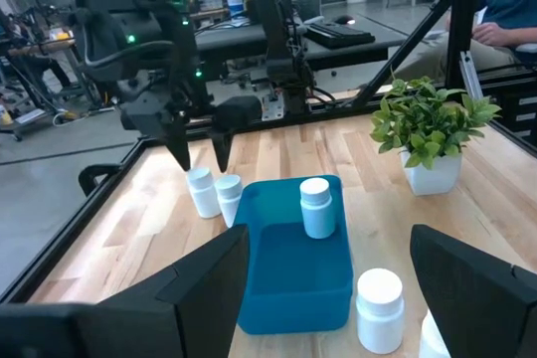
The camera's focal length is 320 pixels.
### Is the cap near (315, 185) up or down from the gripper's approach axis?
down

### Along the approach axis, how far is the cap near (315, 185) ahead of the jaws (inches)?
9.9 in

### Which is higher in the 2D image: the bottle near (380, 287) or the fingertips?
the fingertips

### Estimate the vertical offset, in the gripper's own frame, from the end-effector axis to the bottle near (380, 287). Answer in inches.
down 4.2 in

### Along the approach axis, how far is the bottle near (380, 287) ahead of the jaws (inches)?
4.4 in

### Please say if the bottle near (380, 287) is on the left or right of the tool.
right

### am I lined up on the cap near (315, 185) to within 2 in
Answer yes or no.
no

